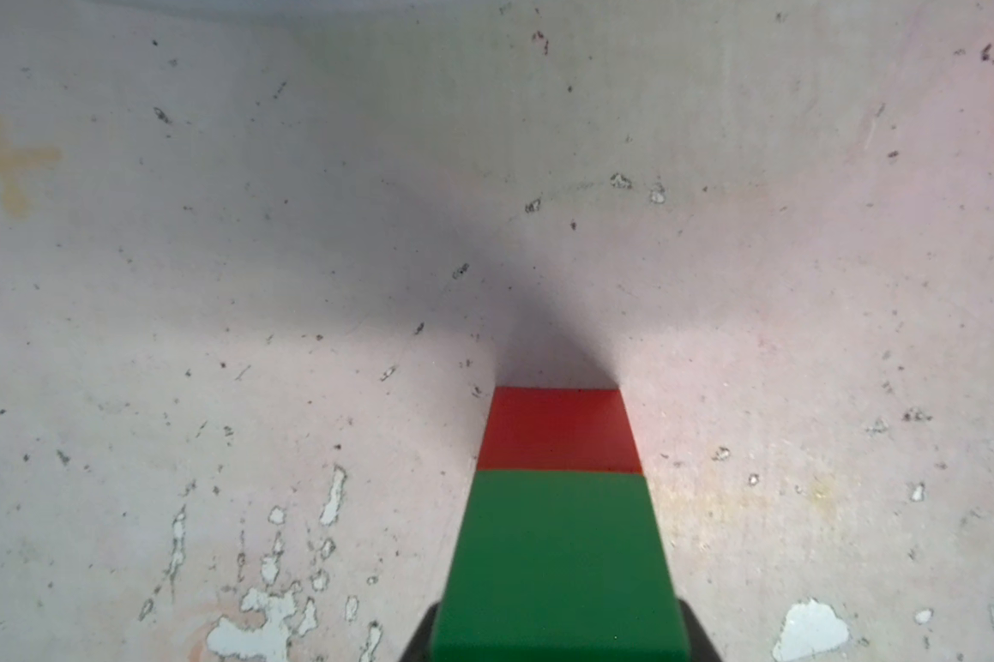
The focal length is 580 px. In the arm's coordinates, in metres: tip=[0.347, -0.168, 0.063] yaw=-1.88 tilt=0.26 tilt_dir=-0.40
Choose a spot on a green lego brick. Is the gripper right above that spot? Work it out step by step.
Green lego brick: at (560, 576)
Spot straight below the gripper: (553, 447)
Gap right in the picture ≈ 0.000 m
Gap up in the picture ≈ 0.016 m (measured parallel to the ground, though from here the point appears below the landing spot)
Picture right, in the arm's axes = (cos(yaw), sin(yaw)) = (cos(-1.88), sin(-1.88)) = (-0.304, -0.953)
Picture up, in the arm's axes = (-sin(yaw), cos(yaw)) = (0.953, -0.304)
Move = gap right × picture right + gap up × picture up = 0.000 × (-0.304, -0.953) + 0.016 × (0.953, -0.304) = (0.015, -0.005) m
Target = tip + move = (0.347, -0.168) + (0.015, -0.005) = (0.362, -0.173) m
Length of the move = √(0.015² + (-0.005)²) = 0.016 m
Lined up (within 0.02 m)? 0.016 < 0.02, so yes
